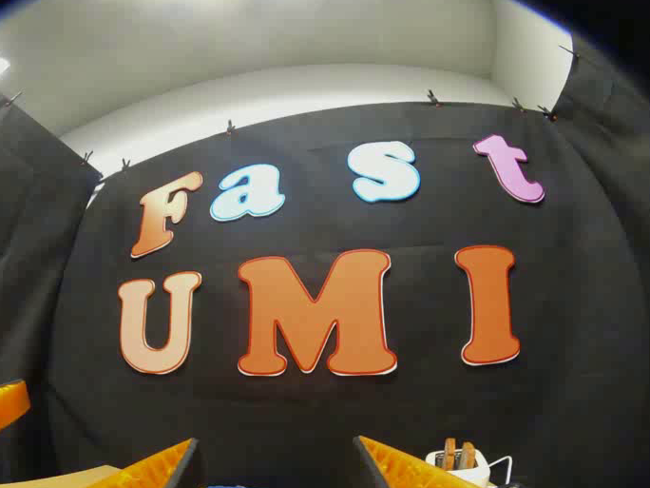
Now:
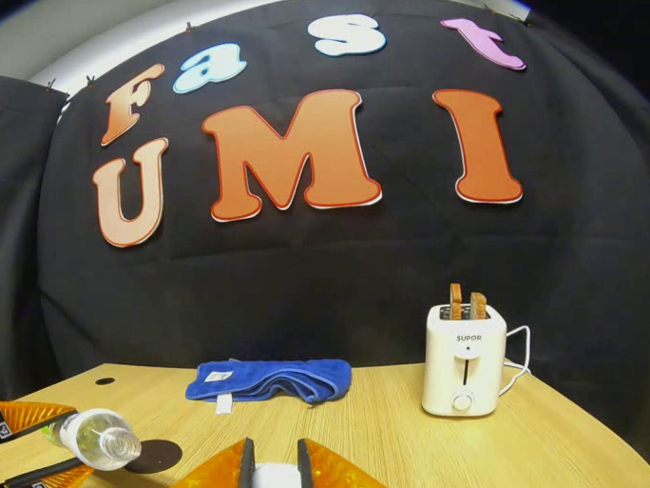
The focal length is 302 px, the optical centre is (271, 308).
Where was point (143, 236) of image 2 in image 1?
[167, 368]
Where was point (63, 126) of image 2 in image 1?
[92, 213]
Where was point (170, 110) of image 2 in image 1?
[206, 238]
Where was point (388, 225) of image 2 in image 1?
[397, 387]
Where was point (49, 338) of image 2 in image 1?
[51, 431]
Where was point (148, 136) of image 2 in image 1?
[181, 265]
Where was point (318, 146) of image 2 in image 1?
[346, 314]
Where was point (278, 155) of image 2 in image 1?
[308, 319]
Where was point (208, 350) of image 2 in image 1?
[218, 478]
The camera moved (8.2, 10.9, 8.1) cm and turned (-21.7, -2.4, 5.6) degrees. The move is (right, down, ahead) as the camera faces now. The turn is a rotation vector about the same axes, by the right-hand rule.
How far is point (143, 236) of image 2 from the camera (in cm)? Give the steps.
In image 1: (167, 368)
Lens distortion: too large to triangulate
Depth by eye ≈ 68.3 cm
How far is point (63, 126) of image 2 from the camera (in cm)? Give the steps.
In image 1: (92, 213)
Lens distortion: too large to triangulate
Depth by eye ≈ 77.2 cm
